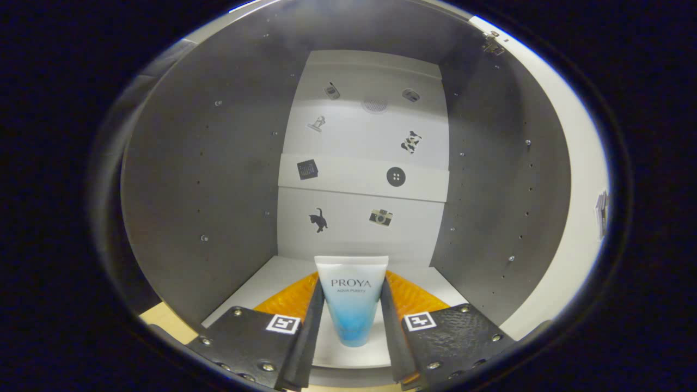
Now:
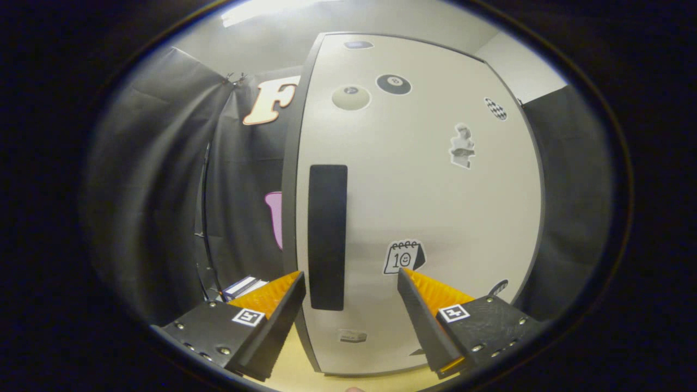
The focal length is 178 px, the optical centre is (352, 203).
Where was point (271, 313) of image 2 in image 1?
on the gripper
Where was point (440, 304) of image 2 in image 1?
on the gripper
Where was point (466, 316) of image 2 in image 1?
on the gripper
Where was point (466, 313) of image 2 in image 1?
on the gripper
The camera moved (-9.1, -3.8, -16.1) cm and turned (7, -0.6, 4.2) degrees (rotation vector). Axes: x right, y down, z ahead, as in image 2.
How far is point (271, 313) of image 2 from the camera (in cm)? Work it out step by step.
In image 1: it moves with the camera, so can't triangulate
Depth by eye ~ 7.4 cm
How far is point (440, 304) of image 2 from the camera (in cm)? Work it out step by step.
In image 1: it moves with the camera, so can't triangulate
Depth by eye ~ 8.2 cm
